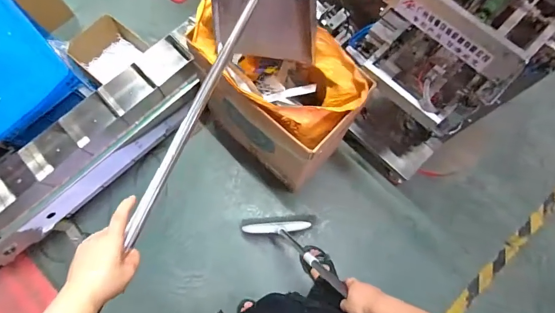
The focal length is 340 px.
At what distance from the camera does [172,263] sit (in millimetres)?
1323

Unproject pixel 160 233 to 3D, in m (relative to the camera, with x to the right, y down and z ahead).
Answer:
(-0.476, 0.309, 1.353)

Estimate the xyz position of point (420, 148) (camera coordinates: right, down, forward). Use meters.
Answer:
(0.545, -0.032, 1.356)

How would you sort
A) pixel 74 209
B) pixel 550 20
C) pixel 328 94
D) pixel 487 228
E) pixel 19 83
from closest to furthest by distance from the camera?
pixel 550 20, pixel 328 94, pixel 19 83, pixel 74 209, pixel 487 228

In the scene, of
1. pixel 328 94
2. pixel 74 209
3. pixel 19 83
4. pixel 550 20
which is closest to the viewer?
pixel 550 20

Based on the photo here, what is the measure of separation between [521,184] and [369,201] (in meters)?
0.64

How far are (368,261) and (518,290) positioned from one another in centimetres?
59.7

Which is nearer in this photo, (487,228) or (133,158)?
(133,158)

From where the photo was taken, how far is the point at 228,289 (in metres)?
1.28

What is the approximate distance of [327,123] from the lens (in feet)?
2.92

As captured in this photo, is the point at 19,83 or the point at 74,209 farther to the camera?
the point at 74,209

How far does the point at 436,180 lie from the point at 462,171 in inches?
4.54

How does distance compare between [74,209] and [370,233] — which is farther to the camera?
[370,233]

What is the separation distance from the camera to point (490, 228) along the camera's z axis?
1378 mm

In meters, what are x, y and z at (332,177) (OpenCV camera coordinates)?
(0.220, 0.086, 1.405)

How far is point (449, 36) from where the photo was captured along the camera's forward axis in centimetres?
66.3

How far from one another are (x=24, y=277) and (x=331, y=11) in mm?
1488

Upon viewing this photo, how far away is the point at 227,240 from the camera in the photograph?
1337 millimetres

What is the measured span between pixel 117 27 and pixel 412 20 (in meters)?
1.29

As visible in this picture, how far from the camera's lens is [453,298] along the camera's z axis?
4.312ft

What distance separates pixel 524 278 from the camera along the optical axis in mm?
1398

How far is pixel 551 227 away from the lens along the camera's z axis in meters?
1.41

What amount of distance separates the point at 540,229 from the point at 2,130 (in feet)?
6.43
